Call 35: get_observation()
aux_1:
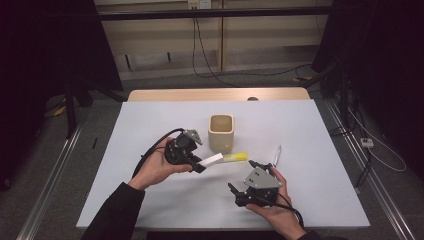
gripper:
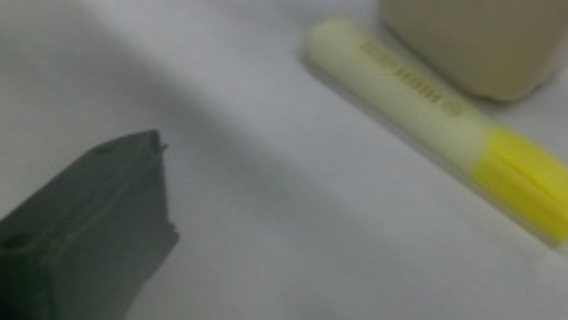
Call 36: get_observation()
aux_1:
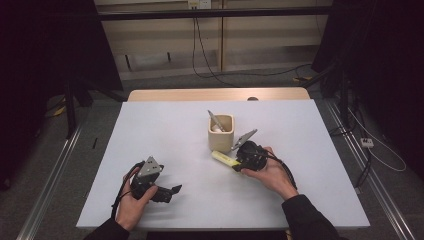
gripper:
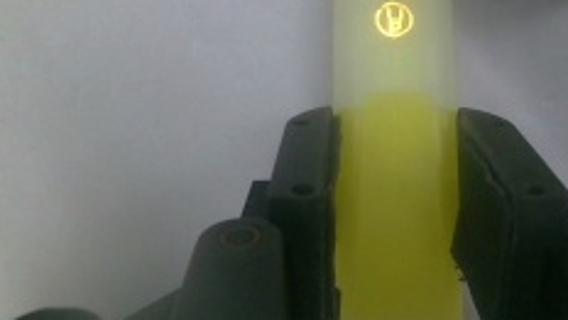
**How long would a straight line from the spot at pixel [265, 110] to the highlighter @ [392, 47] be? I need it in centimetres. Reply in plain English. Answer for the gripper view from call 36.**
Approximately 4.8 centimetres.

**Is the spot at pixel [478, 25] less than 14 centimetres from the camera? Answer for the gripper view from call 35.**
No.

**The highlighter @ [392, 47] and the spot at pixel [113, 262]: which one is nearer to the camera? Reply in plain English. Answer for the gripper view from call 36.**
The highlighter @ [392, 47] is nearer.

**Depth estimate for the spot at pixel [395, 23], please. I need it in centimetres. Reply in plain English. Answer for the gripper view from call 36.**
8.6 centimetres.

